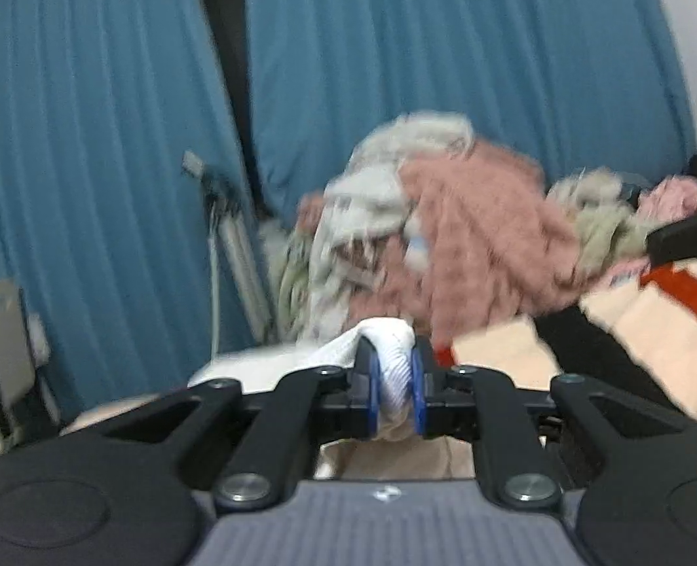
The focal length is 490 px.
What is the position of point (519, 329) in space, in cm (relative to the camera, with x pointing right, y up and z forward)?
(25.0, -7.2, 68.5)

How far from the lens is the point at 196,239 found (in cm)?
177.6

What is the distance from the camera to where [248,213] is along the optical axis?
5.629 ft

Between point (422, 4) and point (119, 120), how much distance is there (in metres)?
1.283

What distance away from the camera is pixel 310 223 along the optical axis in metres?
1.471

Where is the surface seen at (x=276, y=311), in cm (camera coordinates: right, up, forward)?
(-24.5, -10.0, 164.6)

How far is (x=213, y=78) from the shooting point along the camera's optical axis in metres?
1.695

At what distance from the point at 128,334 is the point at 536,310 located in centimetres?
153.5

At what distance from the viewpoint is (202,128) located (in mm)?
1717

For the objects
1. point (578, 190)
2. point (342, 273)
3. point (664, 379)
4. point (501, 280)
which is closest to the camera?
point (664, 379)

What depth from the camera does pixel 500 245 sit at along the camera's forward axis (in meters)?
1.160

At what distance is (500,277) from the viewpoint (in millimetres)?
1147

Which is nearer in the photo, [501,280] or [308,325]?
[501,280]

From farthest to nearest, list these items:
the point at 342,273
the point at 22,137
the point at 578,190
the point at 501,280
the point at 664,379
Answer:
1. the point at 22,137
2. the point at 578,190
3. the point at 342,273
4. the point at 501,280
5. the point at 664,379

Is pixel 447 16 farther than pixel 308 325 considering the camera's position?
Yes

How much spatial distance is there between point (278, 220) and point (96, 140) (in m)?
0.840

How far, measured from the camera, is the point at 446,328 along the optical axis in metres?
1.143

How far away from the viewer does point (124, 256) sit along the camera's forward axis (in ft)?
5.857

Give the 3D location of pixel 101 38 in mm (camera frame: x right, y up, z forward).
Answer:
(-1060, 980, 1650)

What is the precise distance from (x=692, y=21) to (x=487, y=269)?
4.988 ft

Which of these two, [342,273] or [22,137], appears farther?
[22,137]

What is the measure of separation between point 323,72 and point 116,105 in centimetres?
85.3

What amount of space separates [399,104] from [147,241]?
1103 mm
